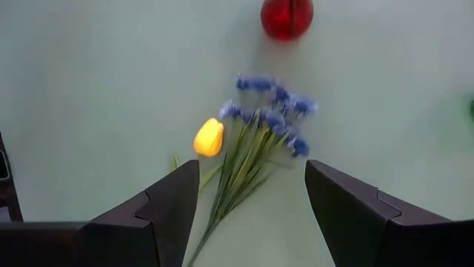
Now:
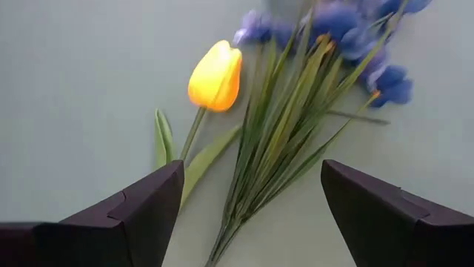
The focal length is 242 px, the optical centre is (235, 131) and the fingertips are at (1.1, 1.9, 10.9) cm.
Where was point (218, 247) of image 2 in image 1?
[206, 234]
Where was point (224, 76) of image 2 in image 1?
[214, 140]
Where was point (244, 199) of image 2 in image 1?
[222, 205]
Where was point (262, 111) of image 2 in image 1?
[234, 157]
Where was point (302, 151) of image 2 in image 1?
[254, 180]
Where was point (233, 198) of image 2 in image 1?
[216, 205]
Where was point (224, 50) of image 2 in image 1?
[214, 124]
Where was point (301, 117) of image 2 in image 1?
[254, 161]
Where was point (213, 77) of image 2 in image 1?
[209, 141]
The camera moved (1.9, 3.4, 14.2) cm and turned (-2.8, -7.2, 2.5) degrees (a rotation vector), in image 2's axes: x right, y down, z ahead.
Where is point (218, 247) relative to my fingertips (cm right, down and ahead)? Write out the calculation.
In image 1: (206, 234)
Lens distortion: small, but the shift is too small to rely on once the turn is undone
Depth ≈ 16.7 cm
Right of the camera = (x - centre x) * depth / focal length = (218 - 235) * 16.7 / 242 = -1.2 cm
Down from the camera = (y - centre y) * depth / focal length = (247 - 131) * 16.7 / 242 = 8.0 cm
Offset = (right, down, depth) - fingertips = (-1.2, 8.0, 16.7) - (1.1, 1.9, 10.9) = (-2.3, 6.1, 5.8) cm
Would the fingertips close on that exact spot? no
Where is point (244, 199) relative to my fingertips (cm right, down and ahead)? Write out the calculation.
In image 1: (222, 205)
Lens distortion: small
With the camera's turn undone = (222, 205) rotated by (2.8, 7.2, -2.5) degrees = (255, 192)
Disparity in x = 255 - 244 = 11 px
Pixels from centre = 255 - 235 = 20 px
Depth = (focal length * move right - pixels from centre * move ahead) / disparity = (242 * 1.9 - 20 * 14.2) / 11 = (459.8 - 284) / 11 = 175.8 / 11 = 16.0 cm
Right of the camera = (x - centre x) * depth / focal length = (244 - 235) * 16.0 / 242 = 0.6 cm
Down from the camera = (y - centre y) * depth / focal length = (199 - 131) * 16.0 / 242 = 4.5 cm
Offset = (right, down, depth) - fingertips = (0.6, 4.5, 16.0) - (1.1, 1.9, 10.9) = (-0.5, 2.6, 5.1) cm
Would the fingertips close on that exact spot? no
